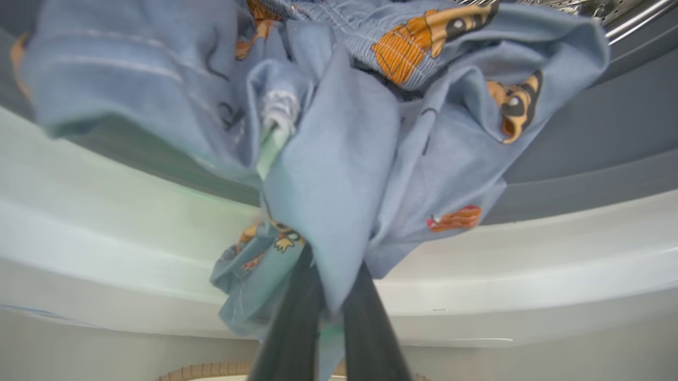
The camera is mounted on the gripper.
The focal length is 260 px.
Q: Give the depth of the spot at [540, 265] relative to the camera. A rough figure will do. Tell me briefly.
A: 0.13 metres from the camera.
